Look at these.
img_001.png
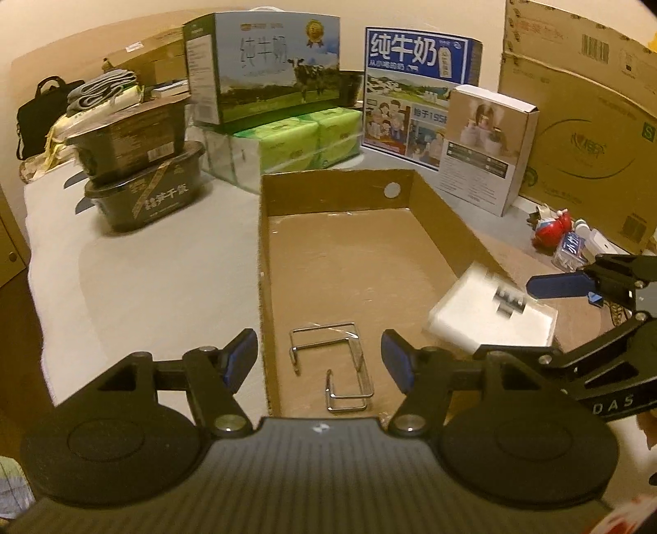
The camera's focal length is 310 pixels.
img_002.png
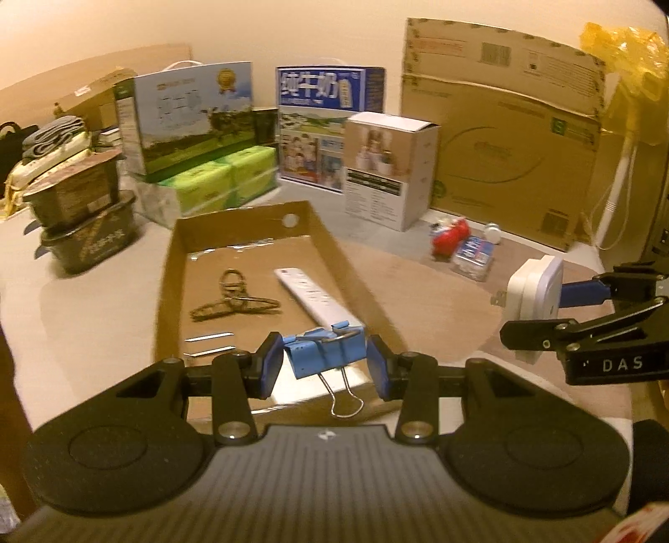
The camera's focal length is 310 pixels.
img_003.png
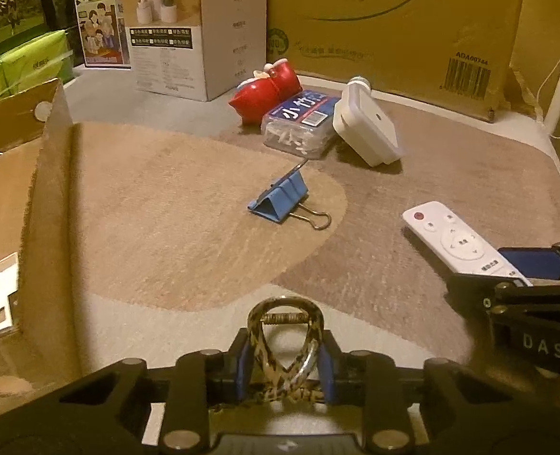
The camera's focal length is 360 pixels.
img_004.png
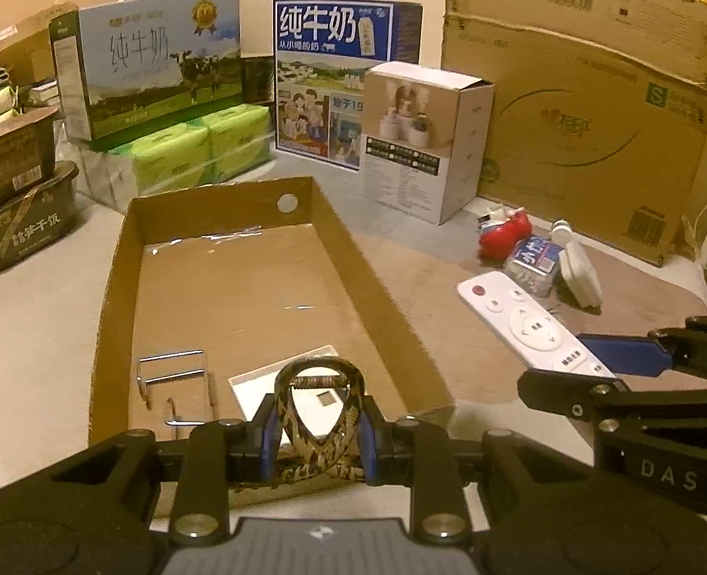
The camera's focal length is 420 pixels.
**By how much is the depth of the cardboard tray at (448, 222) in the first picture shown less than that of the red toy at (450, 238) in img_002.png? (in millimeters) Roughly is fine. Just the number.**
109

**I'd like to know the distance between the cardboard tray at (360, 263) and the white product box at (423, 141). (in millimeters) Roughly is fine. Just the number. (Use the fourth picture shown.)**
214

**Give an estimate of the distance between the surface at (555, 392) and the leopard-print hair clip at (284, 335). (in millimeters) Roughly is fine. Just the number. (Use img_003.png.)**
166

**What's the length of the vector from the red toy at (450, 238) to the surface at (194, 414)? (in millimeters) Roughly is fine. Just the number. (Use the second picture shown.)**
404

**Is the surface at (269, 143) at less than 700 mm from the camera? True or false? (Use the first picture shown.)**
true

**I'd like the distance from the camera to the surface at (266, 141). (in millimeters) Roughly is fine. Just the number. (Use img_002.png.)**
712

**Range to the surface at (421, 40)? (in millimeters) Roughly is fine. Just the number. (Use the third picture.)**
360

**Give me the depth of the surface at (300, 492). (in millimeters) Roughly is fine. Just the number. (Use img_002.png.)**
43

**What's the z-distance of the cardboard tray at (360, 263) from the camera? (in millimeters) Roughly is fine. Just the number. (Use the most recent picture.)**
360

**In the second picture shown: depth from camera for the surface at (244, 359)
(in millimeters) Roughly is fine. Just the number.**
104

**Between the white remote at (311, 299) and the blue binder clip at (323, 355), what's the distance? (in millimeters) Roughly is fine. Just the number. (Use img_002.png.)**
219

